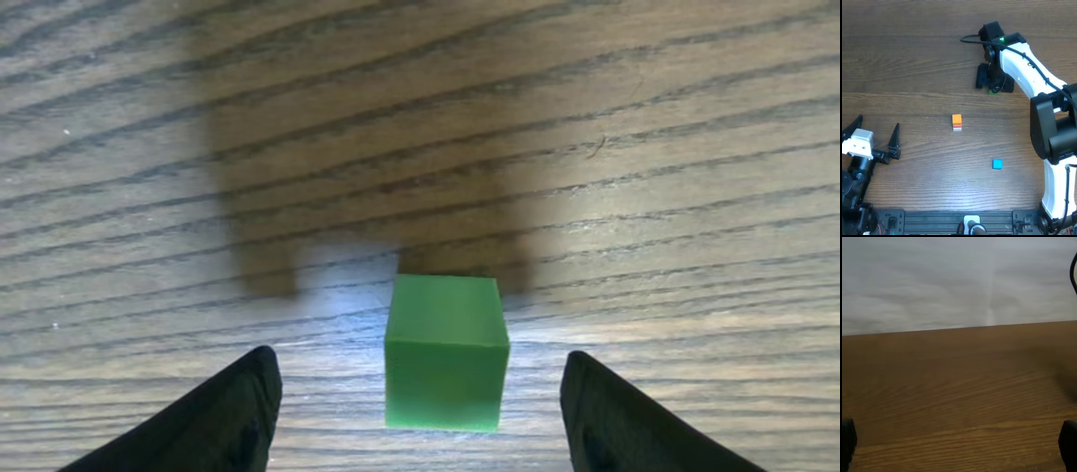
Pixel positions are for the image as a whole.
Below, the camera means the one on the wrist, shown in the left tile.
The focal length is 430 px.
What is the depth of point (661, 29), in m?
0.090
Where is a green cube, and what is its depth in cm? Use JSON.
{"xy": [446, 350], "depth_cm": 8.9}
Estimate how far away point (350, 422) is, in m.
0.141
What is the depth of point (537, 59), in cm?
9.4
